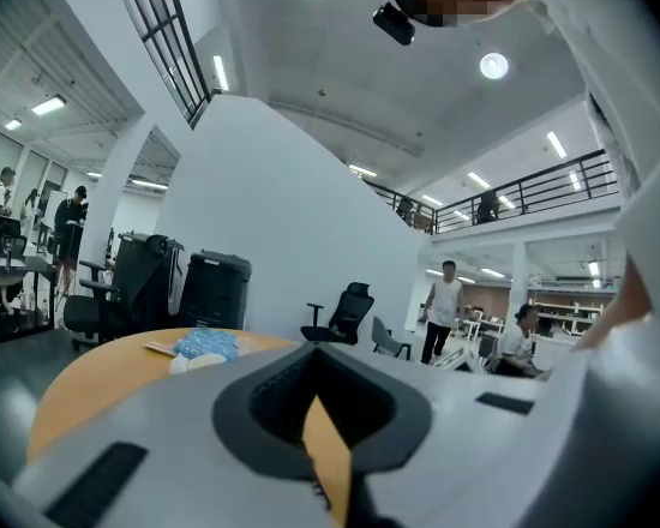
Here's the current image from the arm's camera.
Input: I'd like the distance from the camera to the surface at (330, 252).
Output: The depth is 2.440 m.
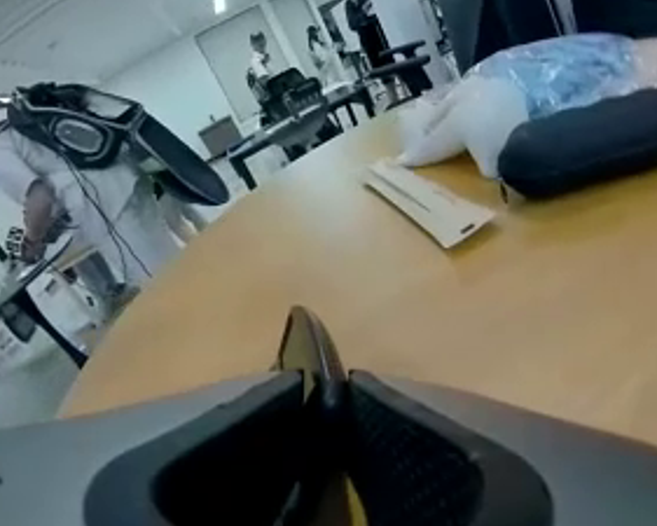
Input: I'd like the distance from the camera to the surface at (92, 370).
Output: The depth is 0.342 m.
